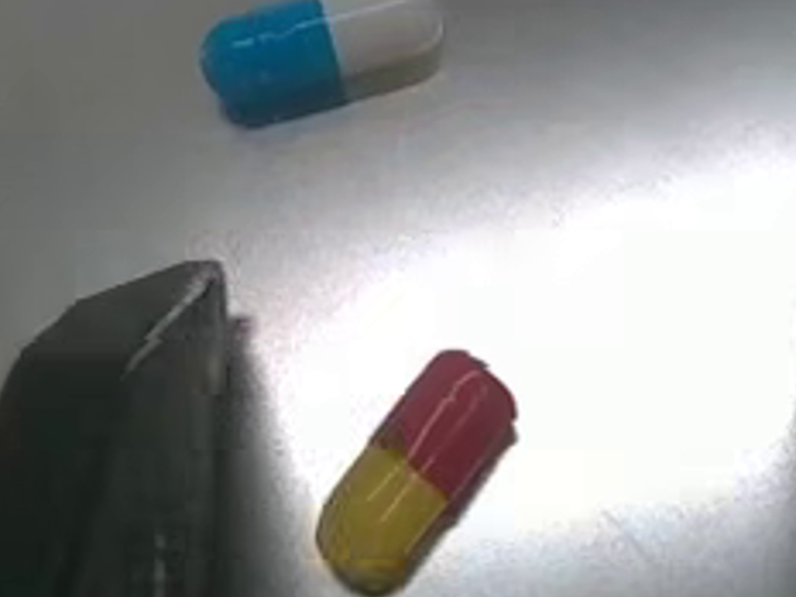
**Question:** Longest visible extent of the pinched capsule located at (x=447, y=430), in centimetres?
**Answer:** 1.8 cm

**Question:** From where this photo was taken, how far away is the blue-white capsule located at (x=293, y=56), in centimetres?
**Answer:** 11.0 cm

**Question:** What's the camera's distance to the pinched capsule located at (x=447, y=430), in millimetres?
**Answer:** 100 mm

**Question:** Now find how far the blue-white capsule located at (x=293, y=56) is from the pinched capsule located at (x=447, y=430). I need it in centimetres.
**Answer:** 3.3 cm

